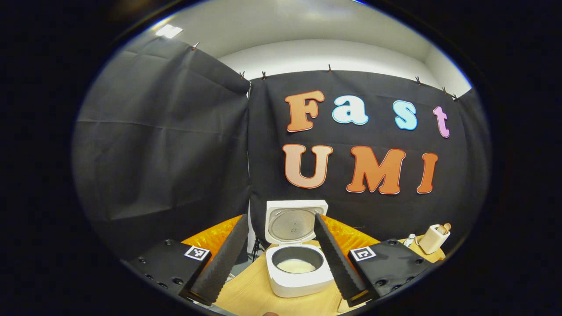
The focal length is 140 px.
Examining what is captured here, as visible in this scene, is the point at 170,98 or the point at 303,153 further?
the point at 303,153

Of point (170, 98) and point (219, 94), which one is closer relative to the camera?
point (170, 98)

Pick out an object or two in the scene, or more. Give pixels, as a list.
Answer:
- rice cooker (298, 268)

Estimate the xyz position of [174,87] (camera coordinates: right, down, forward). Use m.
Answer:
(-0.508, -0.385, 0.428)

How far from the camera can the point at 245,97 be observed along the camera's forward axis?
1007 mm

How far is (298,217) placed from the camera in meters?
0.43

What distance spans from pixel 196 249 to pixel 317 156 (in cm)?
79.9

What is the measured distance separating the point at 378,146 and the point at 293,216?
25.41 inches

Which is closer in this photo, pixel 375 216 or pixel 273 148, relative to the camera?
pixel 375 216

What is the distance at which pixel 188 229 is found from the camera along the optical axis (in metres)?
0.47

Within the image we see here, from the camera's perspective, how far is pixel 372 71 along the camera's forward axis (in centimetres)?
72.3

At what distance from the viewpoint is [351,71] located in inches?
29.69

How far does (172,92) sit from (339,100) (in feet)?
3.11

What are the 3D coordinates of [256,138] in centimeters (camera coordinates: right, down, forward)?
(-18.8, -16.7, 99.5)

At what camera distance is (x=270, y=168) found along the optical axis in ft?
3.12

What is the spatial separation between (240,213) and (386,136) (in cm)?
109.8

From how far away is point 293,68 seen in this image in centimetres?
95.3

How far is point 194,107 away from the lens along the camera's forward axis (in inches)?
22.16
